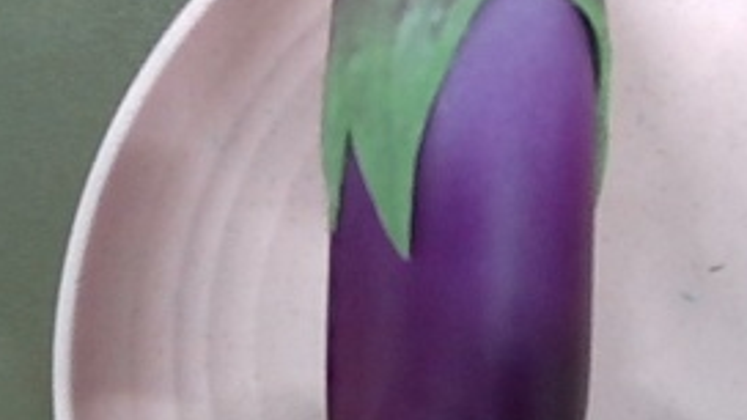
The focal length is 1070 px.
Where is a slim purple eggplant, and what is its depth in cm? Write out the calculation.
Location: (468, 15)
Opposite edges: (334, 222), (592, 231)
Size in the image = sqrt((592 - 334)^2 + (231 - 222)^2) = 258 px
Physical size: about 3.1 cm
Distance from the camera = focal length * physical size / size in the image = 1070 * 3.1 / 258 = 12.9 cm
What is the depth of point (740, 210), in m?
0.192
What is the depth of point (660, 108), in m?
0.191
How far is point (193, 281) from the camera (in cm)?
18.6
